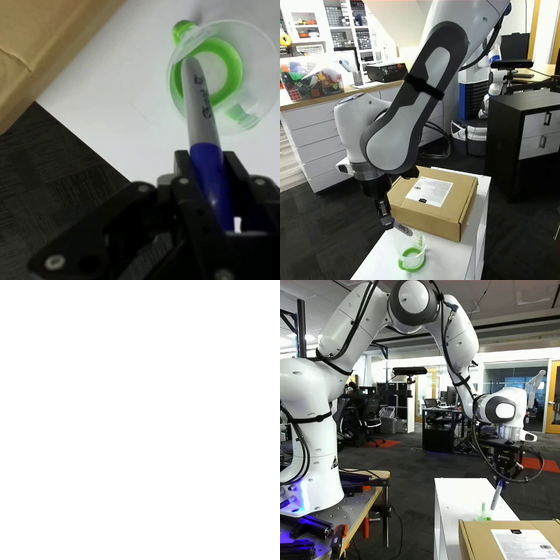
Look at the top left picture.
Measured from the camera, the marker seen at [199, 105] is 0.180 m away.
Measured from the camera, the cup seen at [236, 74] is 0.287 m away.
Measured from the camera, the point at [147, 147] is 0.311 m away.
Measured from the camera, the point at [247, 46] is 0.280 m away.
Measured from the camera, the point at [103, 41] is 0.280 m away.
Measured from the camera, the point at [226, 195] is 0.140 m away.
